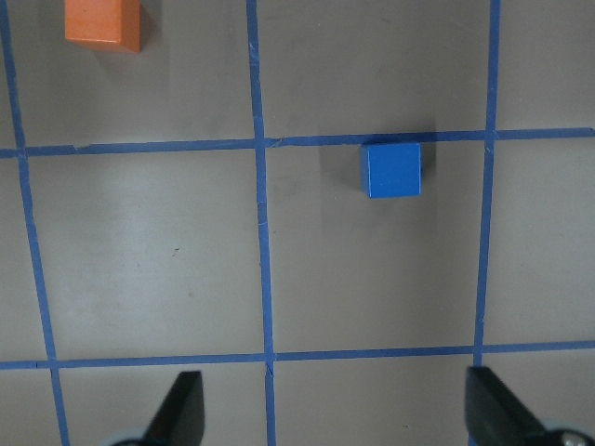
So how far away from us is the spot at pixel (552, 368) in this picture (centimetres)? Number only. 49.6
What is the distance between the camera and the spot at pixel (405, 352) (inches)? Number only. 19.3
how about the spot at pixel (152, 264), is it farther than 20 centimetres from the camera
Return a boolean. true
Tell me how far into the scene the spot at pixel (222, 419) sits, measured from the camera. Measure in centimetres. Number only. 50.6
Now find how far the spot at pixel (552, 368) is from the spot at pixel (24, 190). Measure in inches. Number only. 24.2
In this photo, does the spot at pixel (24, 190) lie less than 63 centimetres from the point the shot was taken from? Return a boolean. true
